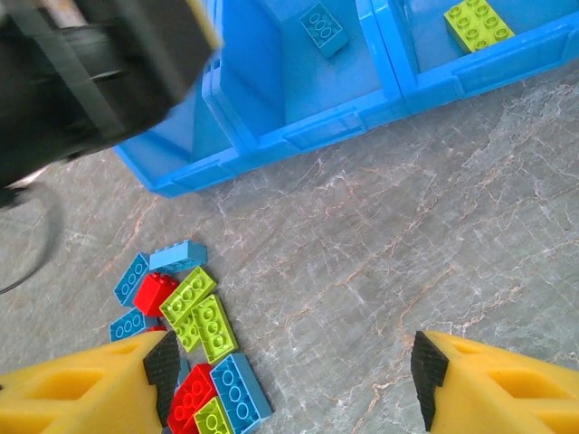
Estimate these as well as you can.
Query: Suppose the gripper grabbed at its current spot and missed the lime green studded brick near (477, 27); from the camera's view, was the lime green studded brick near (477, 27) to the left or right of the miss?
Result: Right.
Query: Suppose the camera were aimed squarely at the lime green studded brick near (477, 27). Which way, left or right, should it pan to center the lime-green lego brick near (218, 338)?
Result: Left.
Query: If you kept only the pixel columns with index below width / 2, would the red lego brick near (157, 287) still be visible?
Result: Yes.
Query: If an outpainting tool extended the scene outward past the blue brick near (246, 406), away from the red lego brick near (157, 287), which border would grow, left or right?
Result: Right.
